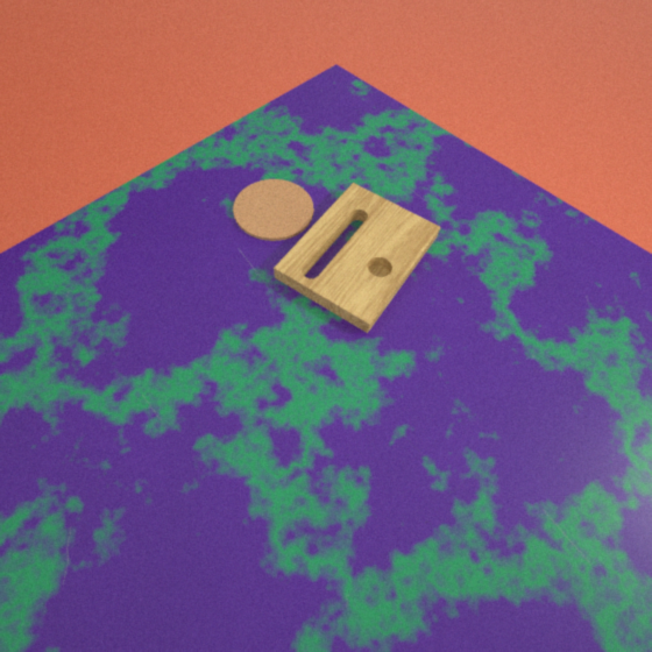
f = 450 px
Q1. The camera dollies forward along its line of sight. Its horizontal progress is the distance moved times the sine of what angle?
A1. Approximately 30 degrees

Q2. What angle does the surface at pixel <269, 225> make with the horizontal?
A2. Approximately 0 degrees

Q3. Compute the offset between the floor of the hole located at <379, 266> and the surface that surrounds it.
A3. Approximately 1.3 centimetres

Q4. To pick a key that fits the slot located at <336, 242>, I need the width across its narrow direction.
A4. Approximately 1.8 centimetres

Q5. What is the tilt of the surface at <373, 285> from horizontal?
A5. Approximately 0 degrees

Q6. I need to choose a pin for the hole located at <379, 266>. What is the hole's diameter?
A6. Approximately 2.4 centimetres

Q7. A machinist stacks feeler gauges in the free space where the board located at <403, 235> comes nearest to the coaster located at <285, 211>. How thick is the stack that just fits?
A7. Approximately 1.2 centimetres

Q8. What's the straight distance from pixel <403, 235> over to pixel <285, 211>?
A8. Approximately 12.8 centimetres

